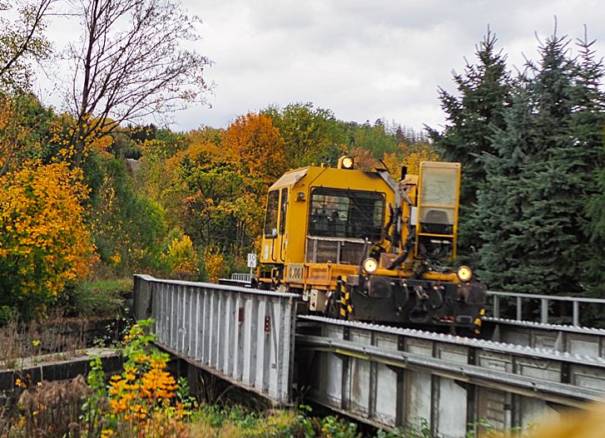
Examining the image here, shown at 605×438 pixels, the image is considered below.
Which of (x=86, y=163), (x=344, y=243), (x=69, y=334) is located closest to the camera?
(x=344, y=243)

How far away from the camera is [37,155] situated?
24970 millimetres

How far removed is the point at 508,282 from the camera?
21737mm

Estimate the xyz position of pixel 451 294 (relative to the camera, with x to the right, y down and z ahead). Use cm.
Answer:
(274, 140, 1559)

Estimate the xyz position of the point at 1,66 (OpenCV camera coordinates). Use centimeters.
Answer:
(-908, -459, 2505)

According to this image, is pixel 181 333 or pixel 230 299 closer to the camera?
pixel 230 299

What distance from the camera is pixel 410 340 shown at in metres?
10.8

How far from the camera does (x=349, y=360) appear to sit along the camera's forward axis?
1224cm

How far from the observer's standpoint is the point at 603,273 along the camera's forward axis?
19.5 m

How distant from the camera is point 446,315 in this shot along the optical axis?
1545cm

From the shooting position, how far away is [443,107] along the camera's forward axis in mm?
26811

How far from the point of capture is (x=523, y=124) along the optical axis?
71.8ft

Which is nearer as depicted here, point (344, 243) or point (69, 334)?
point (344, 243)

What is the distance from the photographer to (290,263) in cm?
1741

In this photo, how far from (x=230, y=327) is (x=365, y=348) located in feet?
14.4

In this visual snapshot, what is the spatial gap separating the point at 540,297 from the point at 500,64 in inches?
454

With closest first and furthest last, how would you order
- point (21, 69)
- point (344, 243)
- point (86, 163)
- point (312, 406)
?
point (312, 406) → point (344, 243) → point (21, 69) → point (86, 163)

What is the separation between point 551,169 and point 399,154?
4929cm

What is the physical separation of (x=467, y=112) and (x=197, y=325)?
12.7 meters

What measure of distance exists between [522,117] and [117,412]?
14880 millimetres

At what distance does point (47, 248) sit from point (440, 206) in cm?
968

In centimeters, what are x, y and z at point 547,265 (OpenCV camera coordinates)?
(610, 116, 2118)

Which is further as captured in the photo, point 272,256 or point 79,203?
point 79,203
